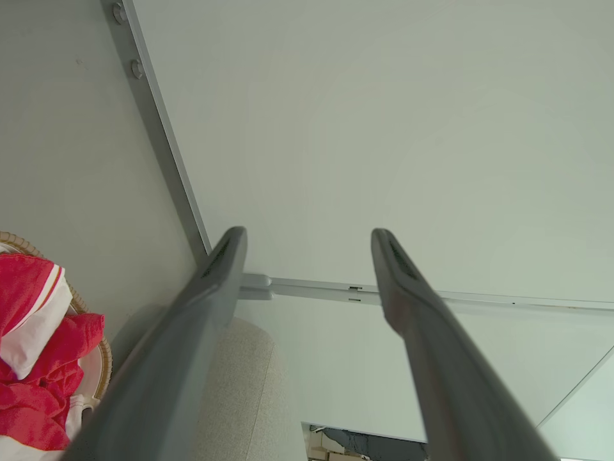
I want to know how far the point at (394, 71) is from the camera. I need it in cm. 52.2 centimetres
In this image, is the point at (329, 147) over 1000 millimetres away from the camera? no
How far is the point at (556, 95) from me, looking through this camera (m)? 0.477 metres
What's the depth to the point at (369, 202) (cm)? 66.0 centimetres
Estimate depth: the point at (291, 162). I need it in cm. 64.8 centimetres
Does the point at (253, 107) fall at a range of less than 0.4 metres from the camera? no
